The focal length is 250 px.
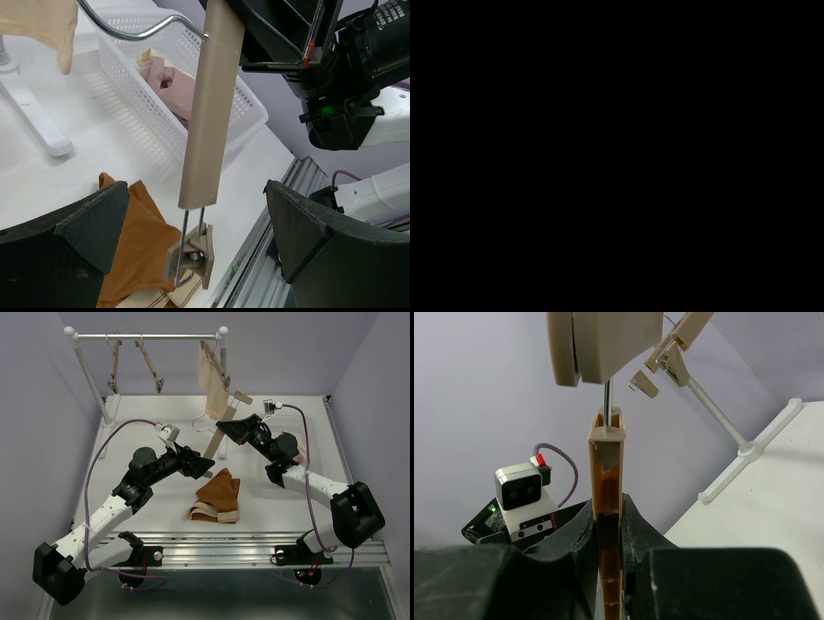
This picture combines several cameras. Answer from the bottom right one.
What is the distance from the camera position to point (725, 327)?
67.7cm

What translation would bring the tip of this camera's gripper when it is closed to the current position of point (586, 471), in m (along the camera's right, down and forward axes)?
(-0.090, -0.009, 0.574)

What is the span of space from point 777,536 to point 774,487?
0.13 metres

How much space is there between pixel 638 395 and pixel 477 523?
530 millimetres

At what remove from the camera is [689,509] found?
0.75 metres

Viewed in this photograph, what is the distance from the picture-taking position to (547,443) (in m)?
0.68

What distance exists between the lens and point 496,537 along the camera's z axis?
0.24 m

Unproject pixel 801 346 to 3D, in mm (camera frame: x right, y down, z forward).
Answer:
(401, -269, 555)

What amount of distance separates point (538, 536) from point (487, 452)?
1.609 feet

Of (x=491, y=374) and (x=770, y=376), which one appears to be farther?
(x=770, y=376)

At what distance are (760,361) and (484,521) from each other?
74.9cm

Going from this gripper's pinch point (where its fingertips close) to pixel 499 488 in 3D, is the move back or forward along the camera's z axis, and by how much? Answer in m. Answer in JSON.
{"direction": "forward", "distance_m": 0.107}

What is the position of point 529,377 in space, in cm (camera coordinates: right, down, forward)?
(-23.4, -23.1, 64.6)

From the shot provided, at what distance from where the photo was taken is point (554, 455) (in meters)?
0.70

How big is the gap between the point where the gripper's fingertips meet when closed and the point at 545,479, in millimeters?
148

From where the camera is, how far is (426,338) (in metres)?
0.60

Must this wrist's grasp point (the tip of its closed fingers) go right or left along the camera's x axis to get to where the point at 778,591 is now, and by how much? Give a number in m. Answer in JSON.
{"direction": "right", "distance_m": 0.024}

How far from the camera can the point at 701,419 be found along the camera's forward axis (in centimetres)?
73.7

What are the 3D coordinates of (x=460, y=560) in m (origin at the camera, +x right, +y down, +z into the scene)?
(-0.021, 0.012, 0.033)

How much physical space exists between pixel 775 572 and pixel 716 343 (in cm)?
80.3

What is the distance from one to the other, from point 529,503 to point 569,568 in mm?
237

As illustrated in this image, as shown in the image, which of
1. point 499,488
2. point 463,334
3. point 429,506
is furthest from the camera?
point 429,506

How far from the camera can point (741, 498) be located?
1.964 ft

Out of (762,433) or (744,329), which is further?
(762,433)

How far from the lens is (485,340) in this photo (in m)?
0.62

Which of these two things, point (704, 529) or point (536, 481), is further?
point (704, 529)

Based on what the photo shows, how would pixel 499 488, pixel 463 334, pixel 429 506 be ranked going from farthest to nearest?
pixel 429 506
pixel 463 334
pixel 499 488
